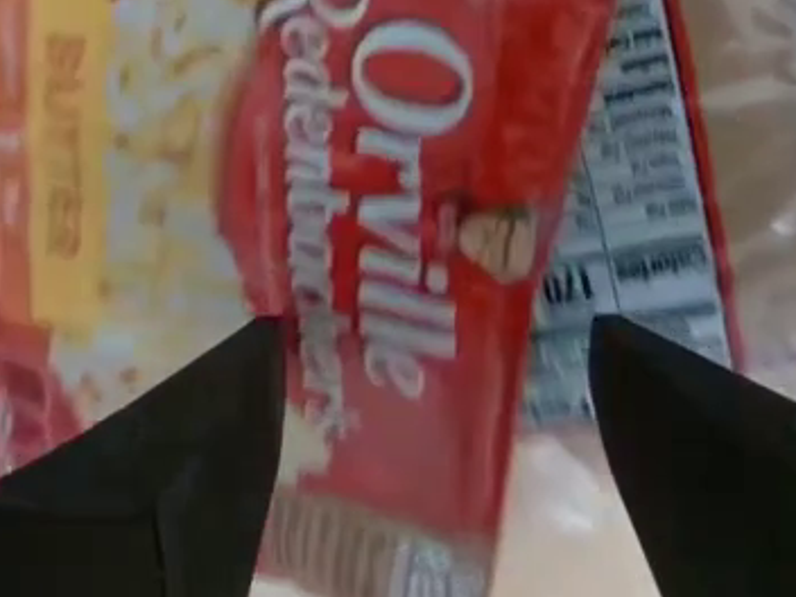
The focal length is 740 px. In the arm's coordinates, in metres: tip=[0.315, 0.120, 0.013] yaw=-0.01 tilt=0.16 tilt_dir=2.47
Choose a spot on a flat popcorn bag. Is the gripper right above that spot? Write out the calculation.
Flat popcorn bag: pixel (405, 396)
Spot straight below the gripper: (450, 340)
Offset right in the picture ≈ -0.006 m
Offset up in the picture ≈ -0.008 m
Picture right, in the arm's axes = (cos(yaw), sin(yaw)) = (cos(-0.01), sin(-0.01)) = (1.000, -0.010)
Picture up, in the arm's axes = (-sin(yaw), cos(yaw)) = (0.010, 1.000)
Move = offset right × picture right + offset up × picture up = -0.006 × (1.000, -0.010) + (-0.008) × (0.010, 1.000) = (-0.006, -0.008) m
Target = tip + move = (0.315, 0.120) + (-0.006, -0.008) = (0.309, 0.112) m
Length of the move = √((-0.006)² + (-0.008)²) = 0.010 m
Lined up (within 0.02 m)? 0.010 < 0.02, so yes
